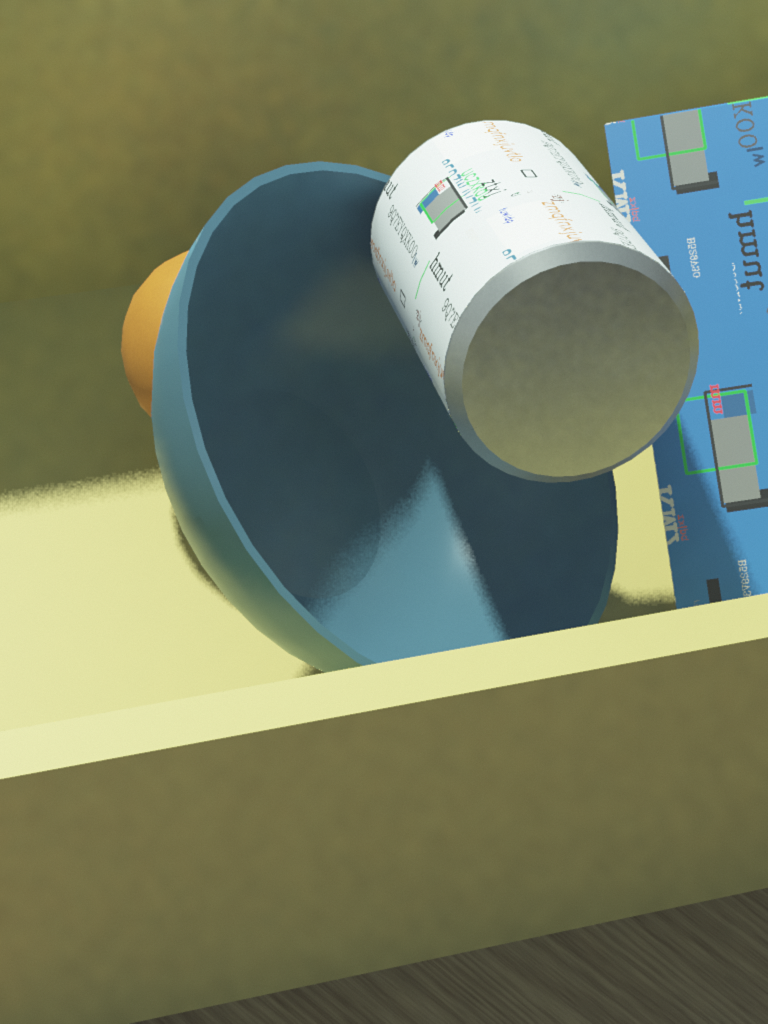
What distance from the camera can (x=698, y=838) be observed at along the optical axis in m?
0.694

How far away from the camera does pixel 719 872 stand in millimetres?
721

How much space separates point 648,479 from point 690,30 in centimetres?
16.4

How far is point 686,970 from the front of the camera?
72.4 cm

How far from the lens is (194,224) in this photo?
0.840 m

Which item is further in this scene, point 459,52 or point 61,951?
point 459,52

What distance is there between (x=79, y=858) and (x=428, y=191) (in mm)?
225

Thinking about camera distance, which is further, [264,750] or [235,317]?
[235,317]

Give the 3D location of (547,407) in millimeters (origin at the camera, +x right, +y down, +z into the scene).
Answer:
(46, -29, 636)

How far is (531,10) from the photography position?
2.608 feet

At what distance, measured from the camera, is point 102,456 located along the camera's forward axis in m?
0.811

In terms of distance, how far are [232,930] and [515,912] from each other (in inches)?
3.79

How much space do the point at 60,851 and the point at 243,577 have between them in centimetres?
9.2

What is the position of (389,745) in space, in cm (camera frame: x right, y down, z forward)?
(0.1, 6.0, 58.8)

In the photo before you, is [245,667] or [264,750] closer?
[264,750]

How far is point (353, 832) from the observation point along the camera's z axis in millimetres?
625

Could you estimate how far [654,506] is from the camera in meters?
0.824
